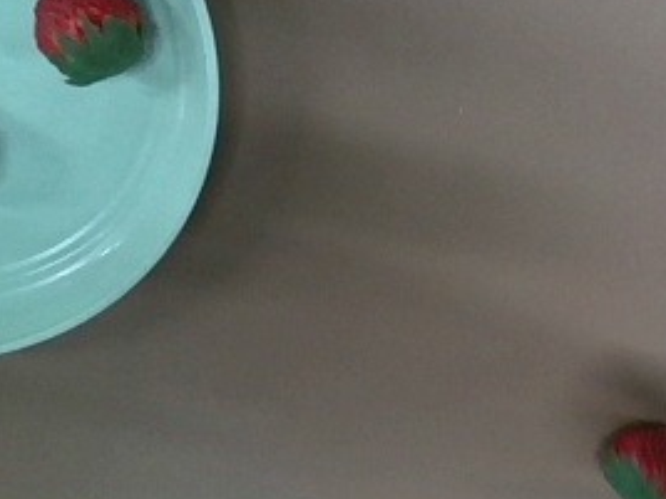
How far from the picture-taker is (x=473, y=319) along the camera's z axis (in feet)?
1.232

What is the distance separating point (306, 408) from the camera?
39.0cm

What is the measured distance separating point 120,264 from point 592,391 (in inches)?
7.69

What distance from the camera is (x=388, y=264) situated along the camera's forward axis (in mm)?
363

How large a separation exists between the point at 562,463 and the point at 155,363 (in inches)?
6.88

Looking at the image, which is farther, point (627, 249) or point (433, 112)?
point (627, 249)

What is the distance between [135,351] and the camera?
37.5 centimetres

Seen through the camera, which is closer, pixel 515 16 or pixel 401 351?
pixel 515 16

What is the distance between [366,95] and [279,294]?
84mm

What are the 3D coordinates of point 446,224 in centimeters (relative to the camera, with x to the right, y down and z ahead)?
(4.2, -0.9, 35.7)

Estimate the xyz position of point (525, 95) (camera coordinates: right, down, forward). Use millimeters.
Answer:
(69, -55, 335)

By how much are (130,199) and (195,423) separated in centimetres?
10.4

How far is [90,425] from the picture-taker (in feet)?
1.275

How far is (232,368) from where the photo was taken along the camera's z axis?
38.0cm

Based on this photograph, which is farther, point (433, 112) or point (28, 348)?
point (28, 348)

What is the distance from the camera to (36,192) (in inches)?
13.25

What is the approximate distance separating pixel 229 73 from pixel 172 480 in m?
0.172

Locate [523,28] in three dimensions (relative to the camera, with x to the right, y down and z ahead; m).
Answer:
(0.066, -0.076, 0.323)

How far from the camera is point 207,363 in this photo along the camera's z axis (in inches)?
14.91

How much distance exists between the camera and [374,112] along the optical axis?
335 mm

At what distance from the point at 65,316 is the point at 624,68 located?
21.1cm
